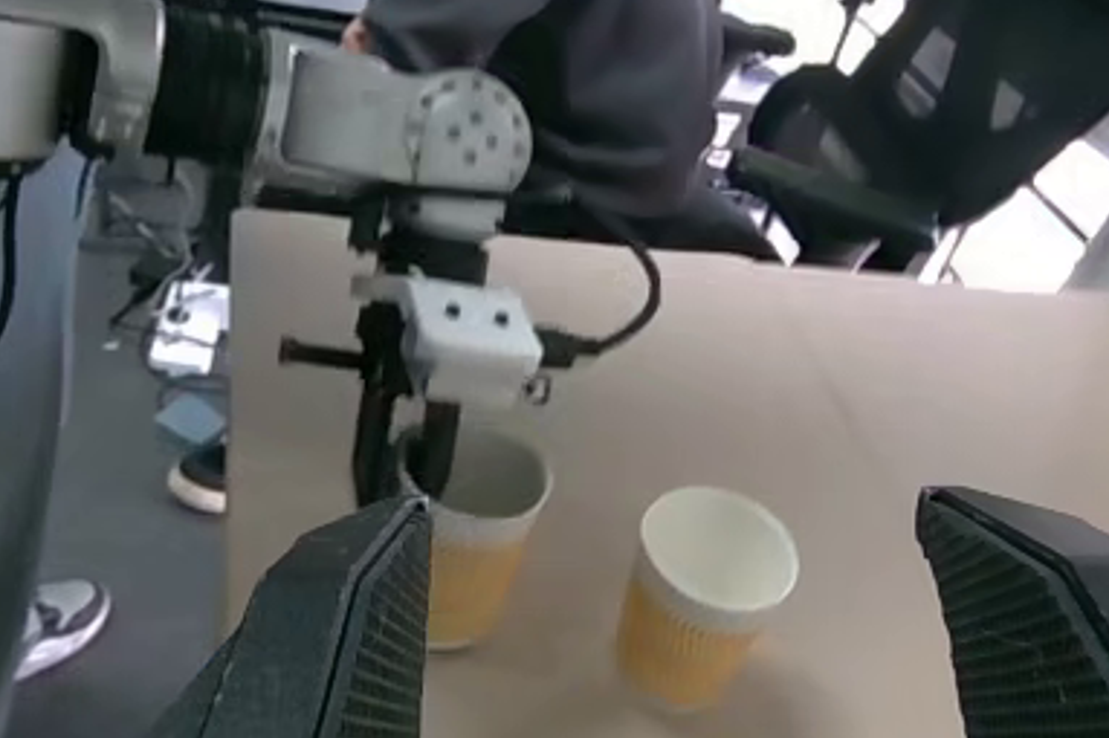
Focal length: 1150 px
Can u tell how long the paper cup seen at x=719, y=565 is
Estimated 9.6 centimeters.
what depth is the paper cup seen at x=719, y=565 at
50.4 centimeters from the camera.
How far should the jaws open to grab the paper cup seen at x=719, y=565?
Approximately 6.0 centimeters.
